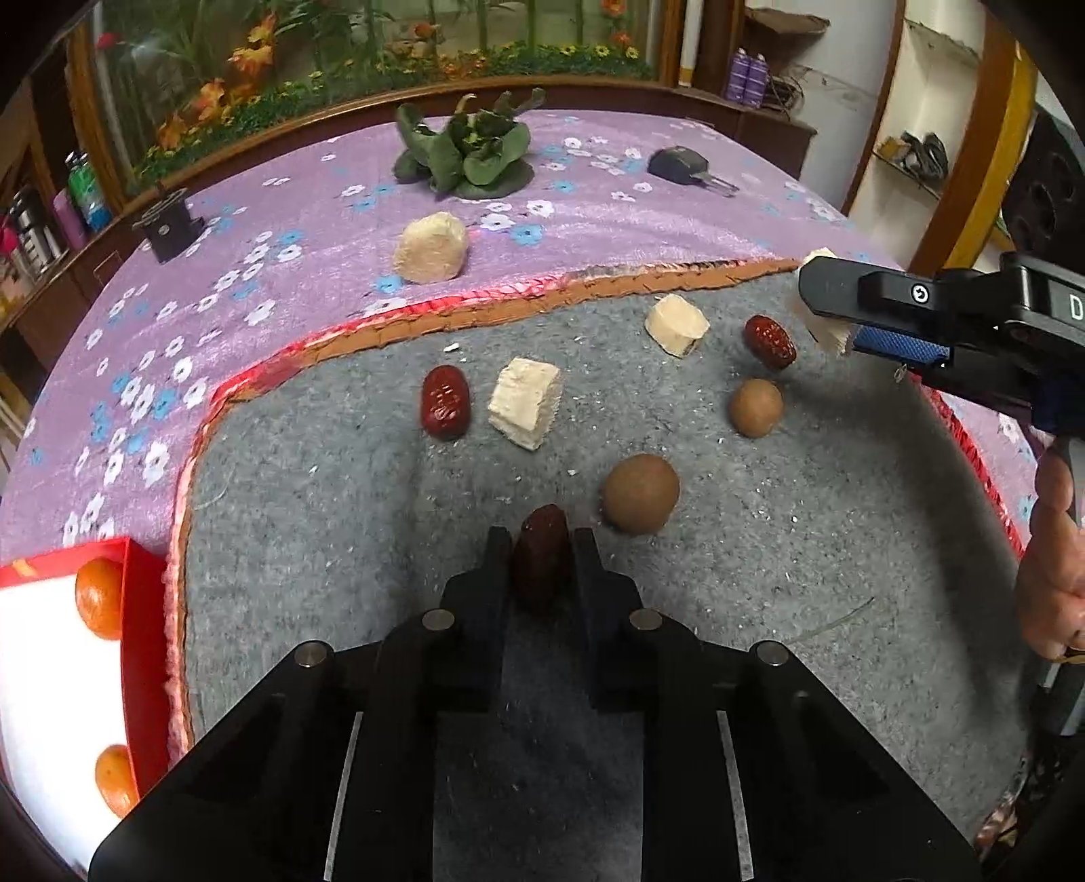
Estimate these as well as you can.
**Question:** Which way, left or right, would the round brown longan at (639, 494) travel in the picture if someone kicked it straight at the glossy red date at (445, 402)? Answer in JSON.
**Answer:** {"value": "left"}

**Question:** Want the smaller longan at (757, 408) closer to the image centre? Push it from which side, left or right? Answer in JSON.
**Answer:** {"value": "right"}

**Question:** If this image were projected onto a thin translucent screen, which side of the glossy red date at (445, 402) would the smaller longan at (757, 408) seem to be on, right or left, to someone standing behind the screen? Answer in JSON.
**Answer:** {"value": "left"}

